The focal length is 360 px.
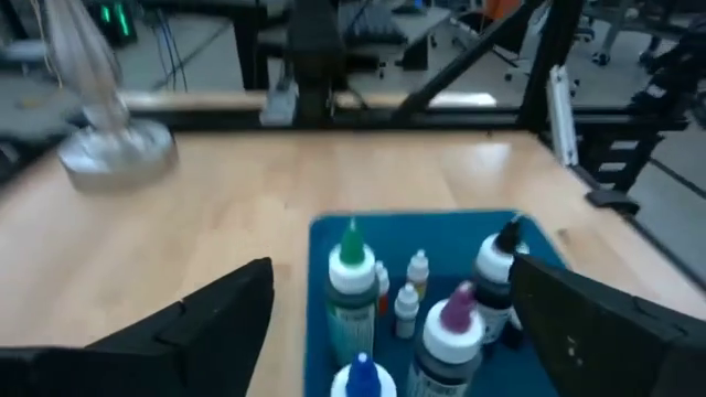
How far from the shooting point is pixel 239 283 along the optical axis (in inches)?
3.29

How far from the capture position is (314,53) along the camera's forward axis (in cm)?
49.7

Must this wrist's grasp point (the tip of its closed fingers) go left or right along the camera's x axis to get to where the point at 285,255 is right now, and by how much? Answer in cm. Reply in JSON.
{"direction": "left", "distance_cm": 7.7}

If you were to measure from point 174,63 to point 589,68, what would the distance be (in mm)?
3862

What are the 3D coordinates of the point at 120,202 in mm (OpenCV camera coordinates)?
(-262, 0, 395)

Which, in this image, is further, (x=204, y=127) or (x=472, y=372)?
(x=204, y=127)

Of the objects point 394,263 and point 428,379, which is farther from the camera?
point 394,263

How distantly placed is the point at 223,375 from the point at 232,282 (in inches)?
0.79

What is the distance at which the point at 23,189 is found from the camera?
0.41 meters

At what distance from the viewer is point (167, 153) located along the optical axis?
44.8cm

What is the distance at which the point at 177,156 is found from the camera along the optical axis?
1.540 feet

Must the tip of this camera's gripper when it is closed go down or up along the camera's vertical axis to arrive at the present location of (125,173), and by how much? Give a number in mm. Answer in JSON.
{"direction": "up", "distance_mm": 52}

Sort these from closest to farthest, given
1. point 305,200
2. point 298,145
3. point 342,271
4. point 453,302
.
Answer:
1. point 453,302
2. point 342,271
3. point 305,200
4. point 298,145

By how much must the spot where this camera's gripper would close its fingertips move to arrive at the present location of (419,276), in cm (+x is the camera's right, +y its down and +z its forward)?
(3.7, 3.5, 15.3)

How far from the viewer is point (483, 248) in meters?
0.22

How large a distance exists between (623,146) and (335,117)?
49.5 cm

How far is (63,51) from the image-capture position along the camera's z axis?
356mm

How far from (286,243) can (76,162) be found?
0.883 feet

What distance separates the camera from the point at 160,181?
43.2 centimetres

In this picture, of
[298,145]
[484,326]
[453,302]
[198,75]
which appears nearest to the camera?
[453,302]

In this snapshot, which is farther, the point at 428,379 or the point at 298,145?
the point at 298,145

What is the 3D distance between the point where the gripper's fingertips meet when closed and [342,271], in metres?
0.09

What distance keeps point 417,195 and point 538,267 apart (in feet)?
1.10

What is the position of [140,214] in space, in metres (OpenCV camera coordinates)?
(-0.231, 0.013, 0.381)

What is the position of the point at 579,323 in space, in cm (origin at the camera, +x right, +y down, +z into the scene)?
(4.8, 2.6, 7.6)

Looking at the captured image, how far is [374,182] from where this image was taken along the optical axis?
447mm

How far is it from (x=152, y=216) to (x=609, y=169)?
0.72 meters
